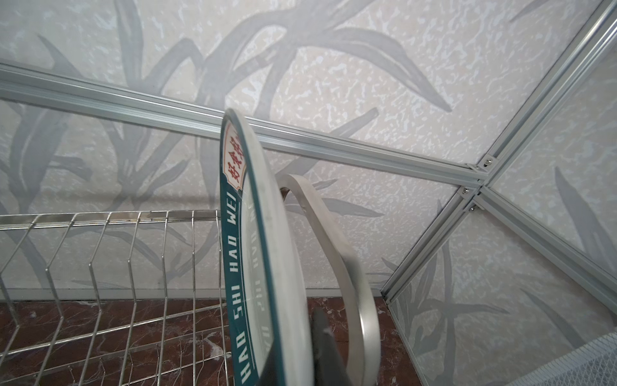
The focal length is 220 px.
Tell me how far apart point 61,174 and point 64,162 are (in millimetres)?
24

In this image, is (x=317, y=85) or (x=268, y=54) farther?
(x=317, y=85)

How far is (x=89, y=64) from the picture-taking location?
0.846 feet

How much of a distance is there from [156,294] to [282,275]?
0.54 meters

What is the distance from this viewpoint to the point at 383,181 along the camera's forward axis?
1.437 feet

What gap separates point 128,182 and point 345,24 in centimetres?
39.0

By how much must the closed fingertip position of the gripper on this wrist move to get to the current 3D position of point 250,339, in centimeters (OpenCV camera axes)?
(-3.6, 5.2, 6.9)

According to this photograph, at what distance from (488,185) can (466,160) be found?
0.207 feet

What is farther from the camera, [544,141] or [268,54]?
[544,141]

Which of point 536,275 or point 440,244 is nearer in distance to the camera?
point 536,275

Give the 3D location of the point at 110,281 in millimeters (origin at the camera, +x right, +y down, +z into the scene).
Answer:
(-401, 172, 459)

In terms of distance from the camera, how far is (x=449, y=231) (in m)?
0.50

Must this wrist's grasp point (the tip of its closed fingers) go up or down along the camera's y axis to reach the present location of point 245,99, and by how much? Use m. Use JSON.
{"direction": "up", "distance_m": 0.178}

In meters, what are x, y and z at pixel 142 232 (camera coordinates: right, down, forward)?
(-0.298, 0.066, 0.409)

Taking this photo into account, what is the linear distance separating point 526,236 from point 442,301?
0.774 feet

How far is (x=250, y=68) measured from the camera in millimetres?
289

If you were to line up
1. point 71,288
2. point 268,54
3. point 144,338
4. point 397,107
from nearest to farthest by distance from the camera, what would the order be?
point 268,54
point 397,107
point 144,338
point 71,288

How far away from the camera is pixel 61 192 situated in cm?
34.0

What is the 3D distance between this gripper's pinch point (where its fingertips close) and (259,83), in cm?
28.9

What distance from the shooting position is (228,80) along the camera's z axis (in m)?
0.29

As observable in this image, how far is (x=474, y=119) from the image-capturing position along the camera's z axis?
0.38 m

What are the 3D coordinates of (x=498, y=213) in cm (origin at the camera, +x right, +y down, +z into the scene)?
(36.2, 3.2, 39.5)

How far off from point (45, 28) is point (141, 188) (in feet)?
0.67

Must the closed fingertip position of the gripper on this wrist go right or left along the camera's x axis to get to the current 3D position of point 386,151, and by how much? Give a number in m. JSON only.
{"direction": "right", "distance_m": 0.145}

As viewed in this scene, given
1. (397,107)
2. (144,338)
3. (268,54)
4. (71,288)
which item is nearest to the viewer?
(268,54)

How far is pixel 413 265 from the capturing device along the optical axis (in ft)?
1.87

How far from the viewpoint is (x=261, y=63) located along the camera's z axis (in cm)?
28.8
